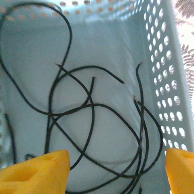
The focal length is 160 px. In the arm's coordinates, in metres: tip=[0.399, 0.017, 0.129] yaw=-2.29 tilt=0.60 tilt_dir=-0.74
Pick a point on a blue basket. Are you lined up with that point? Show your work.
Blue basket: at (163, 60)
Spot straight below the gripper: (115, 138)
Gap right in the picture ≈ 0.050 m
Gap up in the picture ≈ 0.084 m
Picture right, in the arm's axes = (cos(yaw), sin(yaw)) = (cos(-2.29), sin(-2.29)) = (-0.659, -0.752)
Picture up, in the arm's axes = (-sin(yaw), cos(yaw)) = (0.752, -0.659)
Move = gap right × picture right + gap up × picture up = 0.050 × (-0.659, -0.752) + 0.084 × (0.752, -0.659) = (0.030, -0.093) m
Goal = tip + move = (0.399, 0.017) + (0.030, -0.093) = (0.429, -0.076) m
Distance to move = √(0.030² + (-0.093)²) = 0.098 m
Lined up (within 0.02 m)? 0.098 ≥ 0.02, so no
